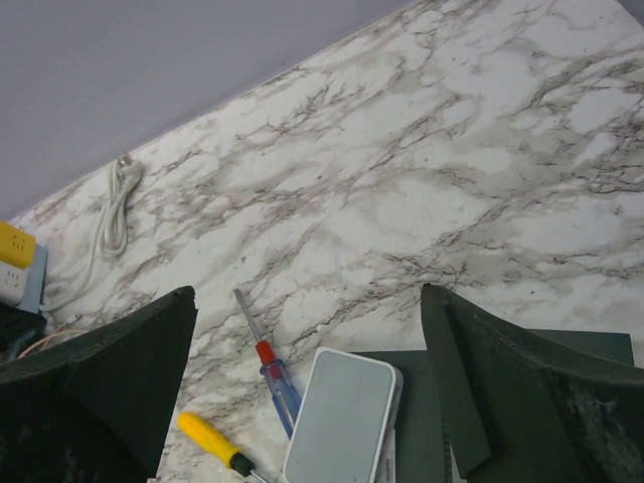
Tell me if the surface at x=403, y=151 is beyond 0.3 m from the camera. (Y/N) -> Y.
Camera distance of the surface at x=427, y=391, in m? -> The camera is 0.295 m from the surface at x=427, y=391.
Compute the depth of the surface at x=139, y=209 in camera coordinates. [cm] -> 59.2 cm from the camera.
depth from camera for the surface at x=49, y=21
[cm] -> Estimated at 48.4 cm.
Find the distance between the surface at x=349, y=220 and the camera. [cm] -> I'd estimate 42.1 cm.
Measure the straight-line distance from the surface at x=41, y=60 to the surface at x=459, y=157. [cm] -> Straight line: 55.5 cm.
